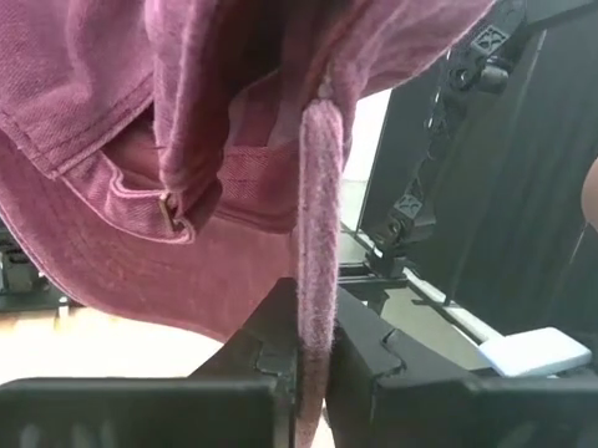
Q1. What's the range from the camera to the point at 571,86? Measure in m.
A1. 1.865 m.

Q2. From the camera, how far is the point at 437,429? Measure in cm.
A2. About 4.4 cm from the camera.

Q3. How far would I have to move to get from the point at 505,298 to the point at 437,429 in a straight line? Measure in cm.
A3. Just about 243.7 cm.

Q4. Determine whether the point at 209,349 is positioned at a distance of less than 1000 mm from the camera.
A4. yes

